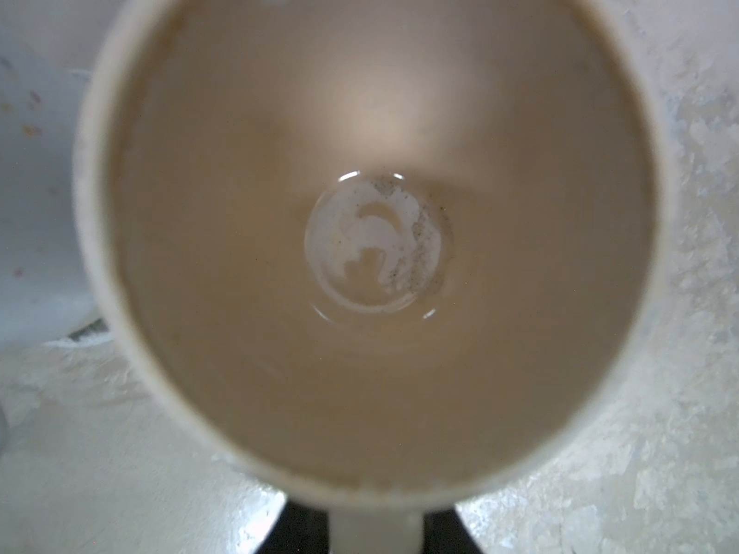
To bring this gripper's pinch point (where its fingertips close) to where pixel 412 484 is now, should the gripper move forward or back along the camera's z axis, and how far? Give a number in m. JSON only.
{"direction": "back", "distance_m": 0.050}

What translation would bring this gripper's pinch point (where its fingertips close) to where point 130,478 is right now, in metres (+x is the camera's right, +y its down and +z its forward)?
(-0.098, 0.029, 0.035)

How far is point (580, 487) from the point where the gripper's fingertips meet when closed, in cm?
11.7

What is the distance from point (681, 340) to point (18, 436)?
29.6 centimetres

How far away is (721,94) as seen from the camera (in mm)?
158

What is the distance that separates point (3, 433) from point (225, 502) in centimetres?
9.3

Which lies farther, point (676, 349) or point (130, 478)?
point (676, 349)

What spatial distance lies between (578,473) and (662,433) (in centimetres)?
4.5

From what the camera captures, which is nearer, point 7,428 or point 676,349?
point 7,428

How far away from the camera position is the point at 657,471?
14.7 cm

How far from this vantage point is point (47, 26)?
0.442 ft

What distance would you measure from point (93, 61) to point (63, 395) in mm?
136

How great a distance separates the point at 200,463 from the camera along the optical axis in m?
0.132

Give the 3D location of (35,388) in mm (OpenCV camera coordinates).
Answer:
(-138, 43, 129)

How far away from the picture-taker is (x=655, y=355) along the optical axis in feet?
0.491

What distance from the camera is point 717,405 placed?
0.151 m

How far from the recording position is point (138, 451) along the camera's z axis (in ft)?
0.429

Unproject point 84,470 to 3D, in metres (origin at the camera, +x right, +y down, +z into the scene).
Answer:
(-0.118, 0.075, 0.129)

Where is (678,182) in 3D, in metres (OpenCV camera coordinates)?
(0.153, -0.044, 0.154)

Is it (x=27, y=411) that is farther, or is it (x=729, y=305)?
(x=729, y=305)

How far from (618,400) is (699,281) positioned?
6.8 cm

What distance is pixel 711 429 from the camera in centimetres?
15.0

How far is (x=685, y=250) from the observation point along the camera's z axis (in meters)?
0.153

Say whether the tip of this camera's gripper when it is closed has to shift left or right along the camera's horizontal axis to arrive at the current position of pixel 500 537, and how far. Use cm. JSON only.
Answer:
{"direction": "right", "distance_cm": 6.0}

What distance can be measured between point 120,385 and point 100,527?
2.13 inches
